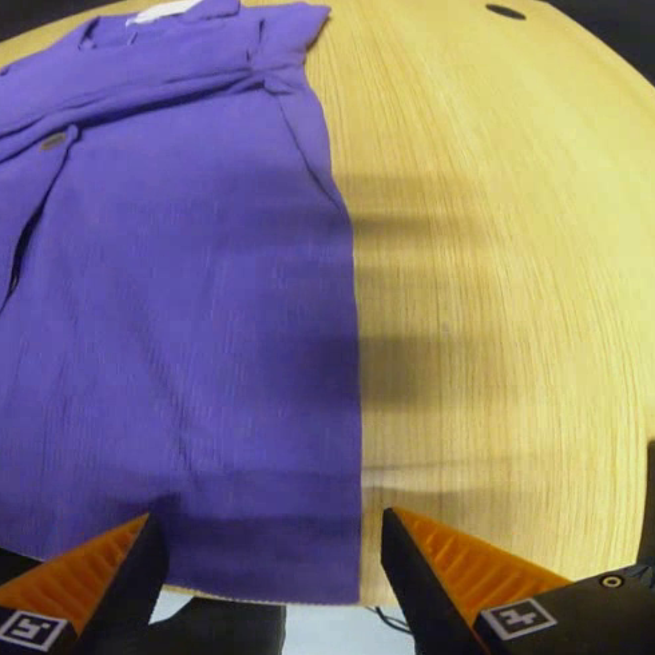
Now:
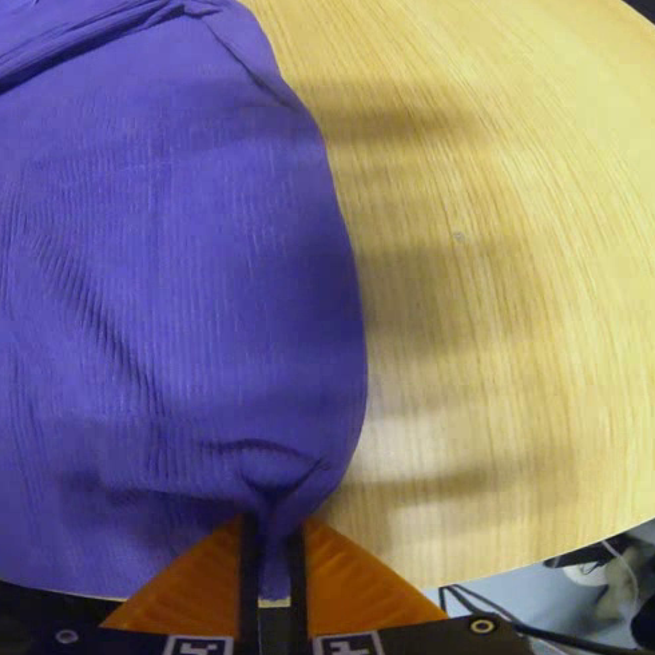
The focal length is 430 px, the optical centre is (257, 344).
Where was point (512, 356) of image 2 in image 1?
[470, 430]
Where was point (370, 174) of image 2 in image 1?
[385, 267]
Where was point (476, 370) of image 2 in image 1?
[438, 438]
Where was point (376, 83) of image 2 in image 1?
[407, 186]
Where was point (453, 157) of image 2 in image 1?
[455, 260]
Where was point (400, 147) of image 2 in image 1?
[414, 246]
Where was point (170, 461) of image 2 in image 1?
[178, 471]
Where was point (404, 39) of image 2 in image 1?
[441, 144]
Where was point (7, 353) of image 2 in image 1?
[59, 363]
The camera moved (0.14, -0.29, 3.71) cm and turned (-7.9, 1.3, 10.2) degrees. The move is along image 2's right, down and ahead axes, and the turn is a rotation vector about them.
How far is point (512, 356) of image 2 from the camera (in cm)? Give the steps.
Same point in image 1: (470, 430)
Lens distortion: too large to triangulate
Depth ≈ 12.8 cm
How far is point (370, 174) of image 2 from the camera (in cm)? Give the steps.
Same point in image 1: (385, 267)
Lens distortion: too large to triangulate
Depth ≈ 14.6 cm
